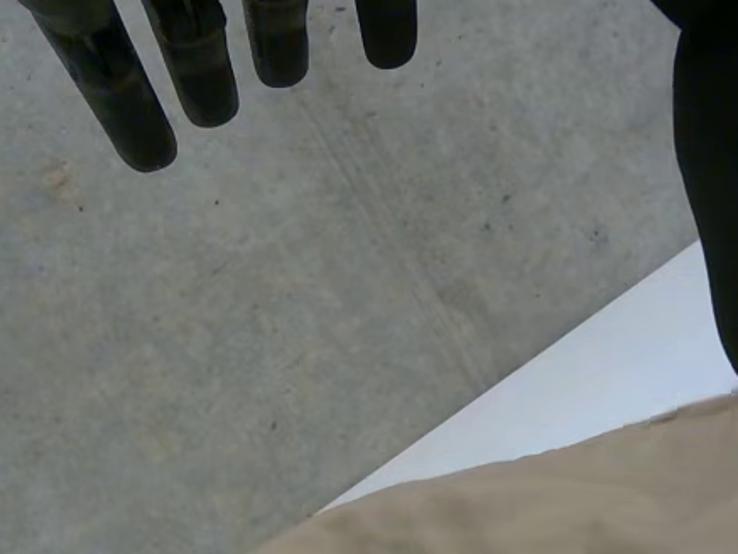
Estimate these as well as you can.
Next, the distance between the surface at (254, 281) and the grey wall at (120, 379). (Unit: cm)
That's roughly 15.6 centimetres.
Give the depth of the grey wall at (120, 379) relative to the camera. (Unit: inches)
I'd say 25.2 inches.
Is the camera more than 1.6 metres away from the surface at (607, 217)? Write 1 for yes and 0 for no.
0
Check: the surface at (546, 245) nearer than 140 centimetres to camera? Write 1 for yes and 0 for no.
1
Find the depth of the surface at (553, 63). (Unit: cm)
75.4 centimetres from the camera.
